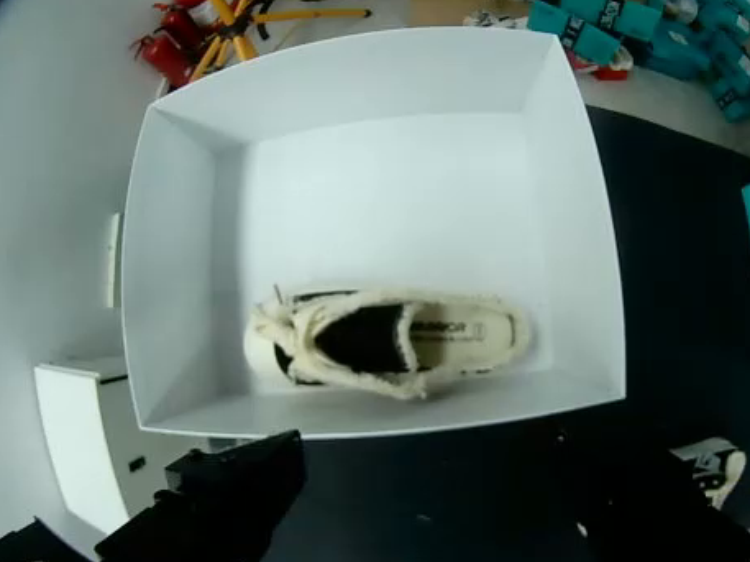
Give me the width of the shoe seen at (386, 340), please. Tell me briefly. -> My estimate is 75mm.
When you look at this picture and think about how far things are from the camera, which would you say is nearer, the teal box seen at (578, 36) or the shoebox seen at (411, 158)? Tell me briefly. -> That's the shoebox.
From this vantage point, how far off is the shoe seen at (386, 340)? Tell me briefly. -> Estimated at 277mm.
